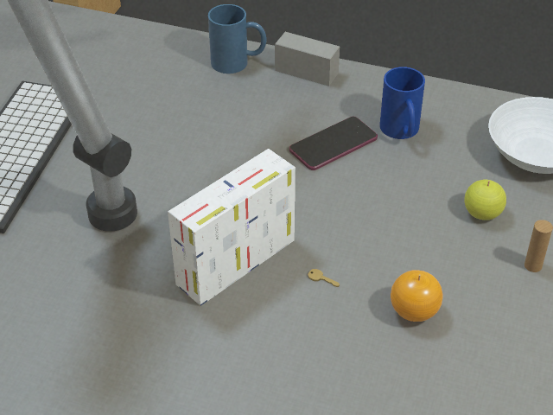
1. depth from camera for the box @ [232, 226]
I need it in meters.
The camera is 1.4 metres from the box @ [232, 226].
2. am i right that the surface at [251, 12] is further from camera than the phone @ [333, 143]
yes
3. the mug @ [231, 38] vs the surface at [88, 160], which is further away
The mug @ [231, 38] sits farther back.
4. For this image, determine the depth of the surface at [521, 163]. I need it in meters.
The depth is 1.6 metres.
5. How much distance separates the camera from the surface at [272, 201]? I need it in meters.
Its depth is about 1.4 metres.
